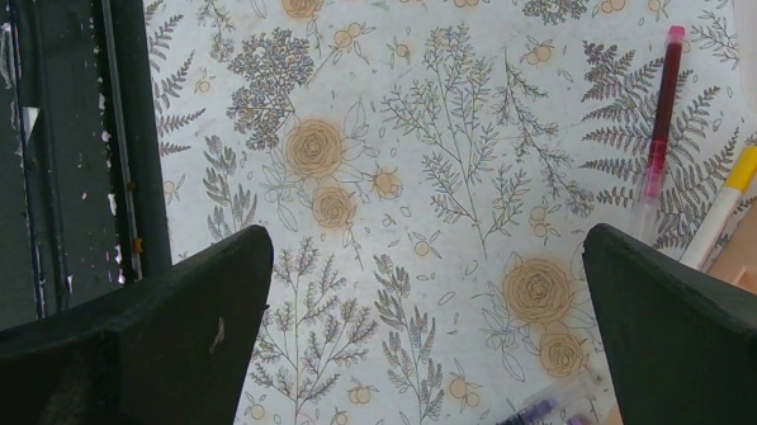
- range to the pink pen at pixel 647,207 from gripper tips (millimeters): 230
